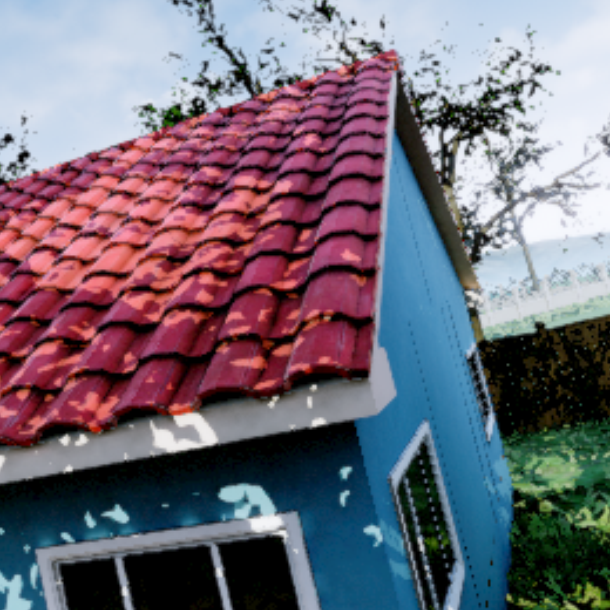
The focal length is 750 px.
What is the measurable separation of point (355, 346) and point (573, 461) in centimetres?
1259

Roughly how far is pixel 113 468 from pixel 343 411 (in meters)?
1.98

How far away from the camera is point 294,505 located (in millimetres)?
4843

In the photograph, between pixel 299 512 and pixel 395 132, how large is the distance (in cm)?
667

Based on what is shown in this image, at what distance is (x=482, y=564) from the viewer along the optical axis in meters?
8.33

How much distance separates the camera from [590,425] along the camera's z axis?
18057mm

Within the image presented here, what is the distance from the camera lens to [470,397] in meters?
11.1

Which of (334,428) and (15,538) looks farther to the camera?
(15,538)

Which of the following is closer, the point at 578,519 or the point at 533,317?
the point at 578,519

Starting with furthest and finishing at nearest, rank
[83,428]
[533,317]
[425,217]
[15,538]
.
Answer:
[533,317], [425,217], [15,538], [83,428]

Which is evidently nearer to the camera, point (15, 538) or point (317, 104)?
point (15, 538)

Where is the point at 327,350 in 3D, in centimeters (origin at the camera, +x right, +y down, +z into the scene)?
(11, 24, 412)

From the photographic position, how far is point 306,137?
7.37 meters

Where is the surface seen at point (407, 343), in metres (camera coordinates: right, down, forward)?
(0.93, 0.35, 7.17)

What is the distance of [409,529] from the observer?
5565 millimetres

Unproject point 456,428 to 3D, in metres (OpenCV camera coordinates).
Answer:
(1.73, 1.41, 8.97)

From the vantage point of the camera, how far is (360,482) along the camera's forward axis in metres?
4.71

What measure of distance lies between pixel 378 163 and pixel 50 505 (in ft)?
12.3

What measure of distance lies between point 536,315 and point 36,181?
5321cm

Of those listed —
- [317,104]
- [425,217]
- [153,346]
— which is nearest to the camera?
[153,346]

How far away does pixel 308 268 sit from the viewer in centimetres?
518

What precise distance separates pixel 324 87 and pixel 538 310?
54.4 meters

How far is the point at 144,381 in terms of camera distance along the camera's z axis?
450 centimetres
